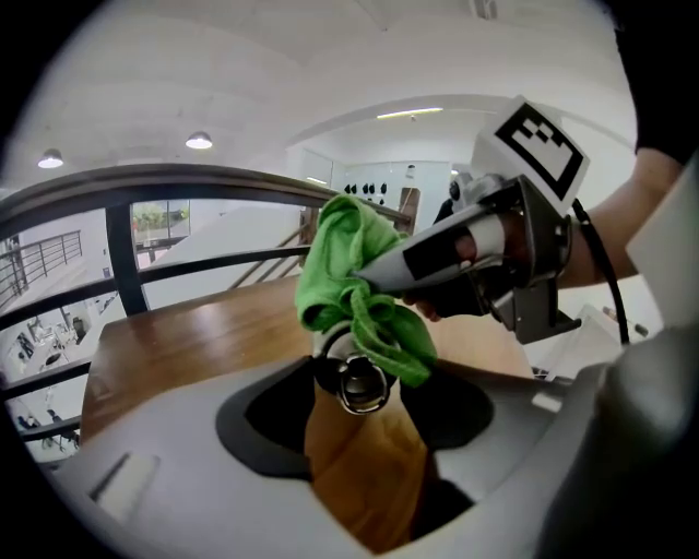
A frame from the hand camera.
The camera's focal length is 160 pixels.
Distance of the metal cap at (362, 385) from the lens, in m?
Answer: 0.078 m
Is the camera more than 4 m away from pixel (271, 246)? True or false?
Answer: false
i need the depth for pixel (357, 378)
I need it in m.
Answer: 0.079 m
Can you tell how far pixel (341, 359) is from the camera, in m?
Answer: 0.084 m
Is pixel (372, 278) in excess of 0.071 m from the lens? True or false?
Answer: true
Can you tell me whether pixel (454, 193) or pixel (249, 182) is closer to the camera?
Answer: pixel (454, 193)
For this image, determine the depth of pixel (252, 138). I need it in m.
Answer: 2.477 m
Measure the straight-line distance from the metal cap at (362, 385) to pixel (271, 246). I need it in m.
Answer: 2.202 m
